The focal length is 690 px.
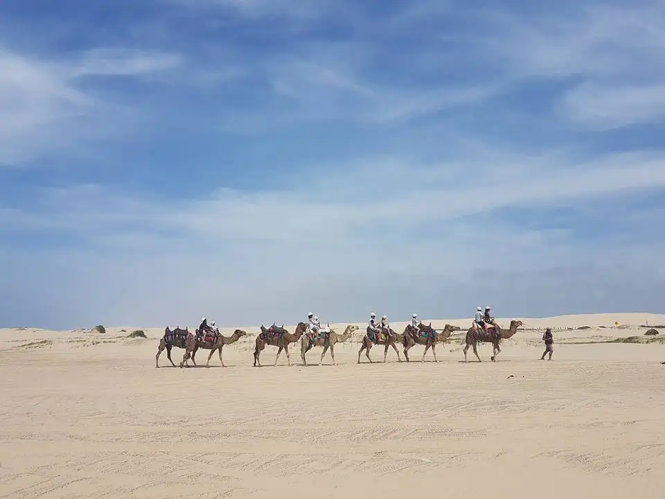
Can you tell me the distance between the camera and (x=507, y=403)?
14.3 meters

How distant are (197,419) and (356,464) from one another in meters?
5.15

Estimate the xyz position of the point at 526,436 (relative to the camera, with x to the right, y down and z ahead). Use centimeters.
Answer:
(288, 278, 1021)

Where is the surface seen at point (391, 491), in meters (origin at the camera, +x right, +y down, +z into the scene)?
(0.65, 2.69, 7.69)

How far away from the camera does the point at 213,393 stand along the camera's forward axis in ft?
58.7

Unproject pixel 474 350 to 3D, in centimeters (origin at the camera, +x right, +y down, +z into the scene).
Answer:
(630, 446, 3047)

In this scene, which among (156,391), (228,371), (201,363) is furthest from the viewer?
(201,363)

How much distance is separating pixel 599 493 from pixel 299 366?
22524mm

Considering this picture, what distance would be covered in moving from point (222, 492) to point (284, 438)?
9.88 ft

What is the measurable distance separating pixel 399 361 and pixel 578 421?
2008cm

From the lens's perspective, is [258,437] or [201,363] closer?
[258,437]

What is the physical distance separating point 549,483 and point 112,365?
27.7 m

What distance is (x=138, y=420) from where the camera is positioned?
13.1 m

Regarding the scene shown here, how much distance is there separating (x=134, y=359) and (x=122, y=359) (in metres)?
0.66

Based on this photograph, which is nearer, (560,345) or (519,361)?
(519,361)

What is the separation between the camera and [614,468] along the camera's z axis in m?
8.14

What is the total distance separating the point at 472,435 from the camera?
34.5ft

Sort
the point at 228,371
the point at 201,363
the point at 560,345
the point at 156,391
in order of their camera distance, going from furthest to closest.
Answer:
1. the point at 560,345
2. the point at 201,363
3. the point at 228,371
4. the point at 156,391

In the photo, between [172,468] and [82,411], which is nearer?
[172,468]

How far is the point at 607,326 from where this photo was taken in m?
74.9

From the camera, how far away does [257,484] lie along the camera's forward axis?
8.05 metres

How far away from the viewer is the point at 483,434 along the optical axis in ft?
34.5

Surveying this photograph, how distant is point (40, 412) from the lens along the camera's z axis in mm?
14492
